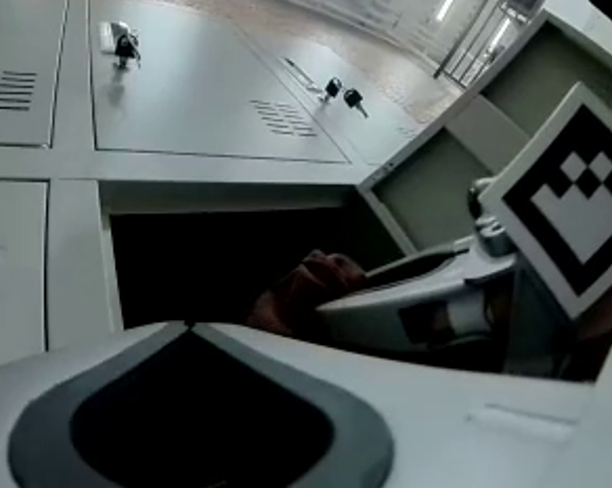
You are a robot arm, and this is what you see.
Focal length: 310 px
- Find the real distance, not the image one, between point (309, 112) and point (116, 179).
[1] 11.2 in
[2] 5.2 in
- 1
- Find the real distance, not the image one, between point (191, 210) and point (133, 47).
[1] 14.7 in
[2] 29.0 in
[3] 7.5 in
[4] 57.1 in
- 3
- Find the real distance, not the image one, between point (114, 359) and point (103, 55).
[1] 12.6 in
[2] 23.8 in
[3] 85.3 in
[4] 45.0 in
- 1
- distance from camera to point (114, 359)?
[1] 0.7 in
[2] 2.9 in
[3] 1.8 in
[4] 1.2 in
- 2
